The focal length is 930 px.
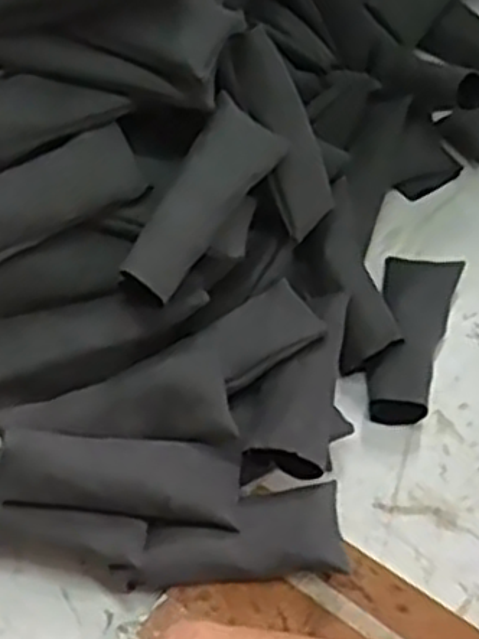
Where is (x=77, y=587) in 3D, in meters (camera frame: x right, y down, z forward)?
(-0.074, 0.123, 0.433)

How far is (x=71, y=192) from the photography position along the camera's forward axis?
17.18 inches

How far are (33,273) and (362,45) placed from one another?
0.261 metres

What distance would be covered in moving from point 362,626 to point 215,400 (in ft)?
0.391

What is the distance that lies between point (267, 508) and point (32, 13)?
243 mm

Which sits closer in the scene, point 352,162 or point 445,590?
point 445,590

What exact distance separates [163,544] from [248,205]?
0.171m

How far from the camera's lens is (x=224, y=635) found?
27.5 cm

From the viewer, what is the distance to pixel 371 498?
0.454m

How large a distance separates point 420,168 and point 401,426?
0.176 metres

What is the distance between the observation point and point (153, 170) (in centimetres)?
44.8

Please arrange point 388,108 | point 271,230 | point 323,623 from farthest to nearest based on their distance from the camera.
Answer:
point 388,108
point 271,230
point 323,623

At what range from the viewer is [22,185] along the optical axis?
429 millimetres

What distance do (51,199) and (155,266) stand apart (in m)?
0.062

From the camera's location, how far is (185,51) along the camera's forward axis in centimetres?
42.0

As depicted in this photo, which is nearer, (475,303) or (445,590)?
(445,590)

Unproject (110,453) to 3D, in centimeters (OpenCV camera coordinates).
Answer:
(-5.6, 5.9, 41.2)

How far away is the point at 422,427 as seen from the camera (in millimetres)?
476

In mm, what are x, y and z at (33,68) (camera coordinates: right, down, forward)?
(-95, -116, 439)

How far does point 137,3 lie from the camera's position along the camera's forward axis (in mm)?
415

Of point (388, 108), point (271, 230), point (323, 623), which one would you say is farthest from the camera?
point (388, 108)

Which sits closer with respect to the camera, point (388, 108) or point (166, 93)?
point (166, 93)

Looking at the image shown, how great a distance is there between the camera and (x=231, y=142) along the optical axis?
444mm
